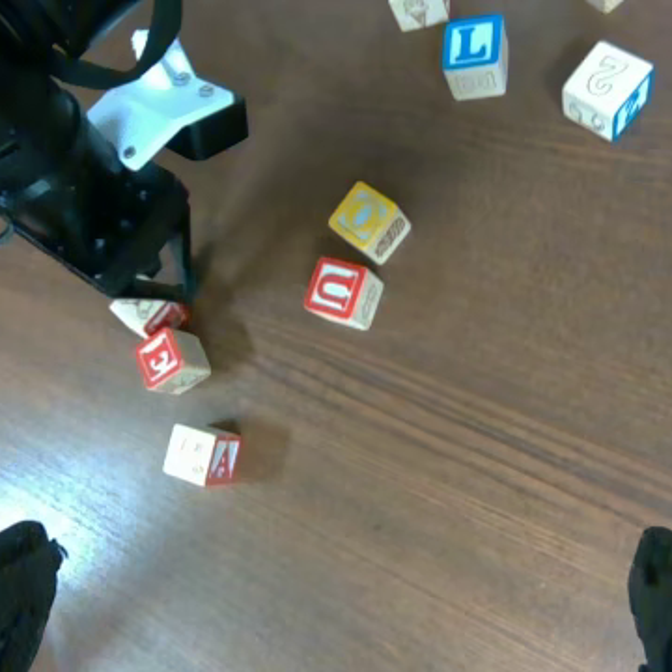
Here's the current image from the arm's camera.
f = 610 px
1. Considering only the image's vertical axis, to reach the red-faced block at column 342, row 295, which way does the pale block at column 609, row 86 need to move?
Down.
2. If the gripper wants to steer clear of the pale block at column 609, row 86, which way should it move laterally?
Left.
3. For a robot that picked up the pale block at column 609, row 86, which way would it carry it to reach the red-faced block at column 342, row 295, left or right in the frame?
Left.
